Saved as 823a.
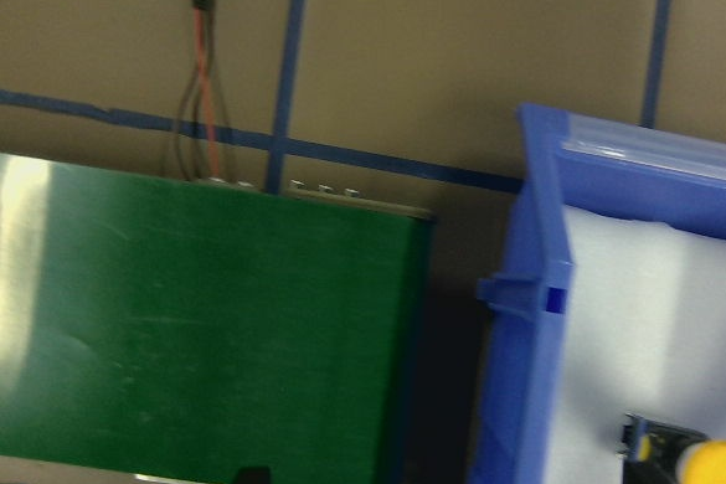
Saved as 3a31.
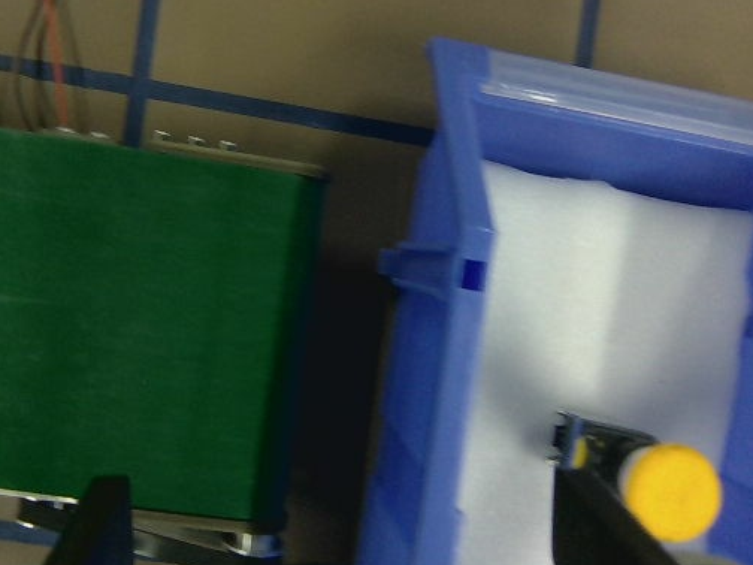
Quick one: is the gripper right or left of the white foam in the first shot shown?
Left
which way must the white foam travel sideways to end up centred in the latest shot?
Left
